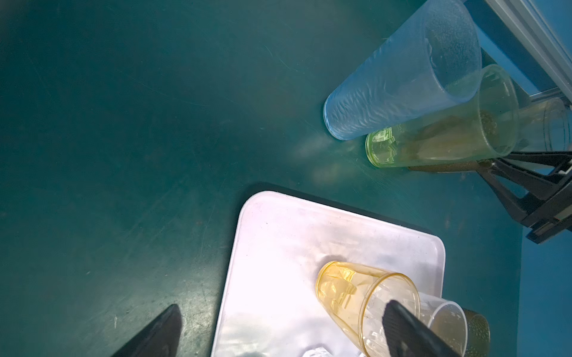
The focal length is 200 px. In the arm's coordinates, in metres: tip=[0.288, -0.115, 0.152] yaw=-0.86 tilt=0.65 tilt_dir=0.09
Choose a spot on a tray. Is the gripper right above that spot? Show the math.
Tray: pixel (295, 233)
Where the gripper would land: (228, 252)
Error right in the image ≈ 0.082 m
Error up in the image ≈ 0.015 m
Image right, in the arm's axes = (cos(yaw), sin(yaw)) = (cos(-0.86), sin(-0.86)) = (0.652, -0.758)
Image up, in the arm's axes = (-sin(yaw), cos(yaw)) = (0.758, 0.652)
Move = error right × image right + error up × image up = 0.082 × (0.652, -0.758) + 0.015 × (0.758, 0.652) = (0.065, -0.052) m
New position = tip + move = (0.288, -0.115) + (0.065, -0.052) = (0.353, -0.167) m
Length of the move = √(0.065² + (-0.052)²) = 0.083 m
Lined up (within 0.02 m)? 0.083 ≥ 0.02, so no
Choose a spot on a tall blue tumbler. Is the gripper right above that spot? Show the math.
Tall blue tumbler: pixel (420, 75)
Where the gripper would land: (228, 252)
Error right in the image ≈ 0.123 m
Error up in the image ≈ 0.143 m
Image right, in the arm's axes = (cos(yaw), sin(yaw)) = (cos(-0.86), sin(-0.86)) = (0.652, -0.758)
Image up, in the arm's axes = (-sin(yaw), cos(yaw)) = (0.758, 0.652)
Move = error right × image right + error up × image up = 0.123 × (0.652, -0.758) + 0.143 × (0.758, 0.652) = (0.189, 0.000) m
New position = tip + move = (0.288, -0.115) + (0.189, 0.000) = (0.477, -0.115) m
Length of the move = √(0.189² + 0.000²) = 0.189 m
Lined up (within 0.02 m)? 0.189 ≥ 0.02, so no
